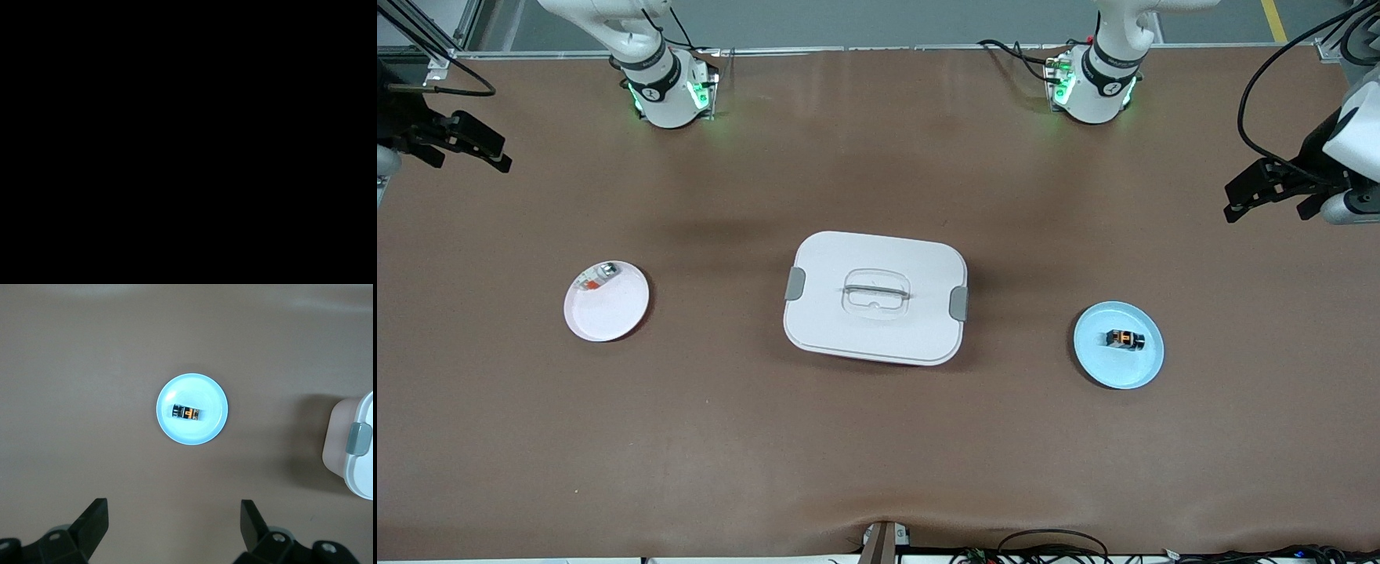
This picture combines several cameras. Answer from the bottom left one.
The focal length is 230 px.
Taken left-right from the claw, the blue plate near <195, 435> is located 29 mm right.
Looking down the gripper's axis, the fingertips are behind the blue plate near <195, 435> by 446 mm.
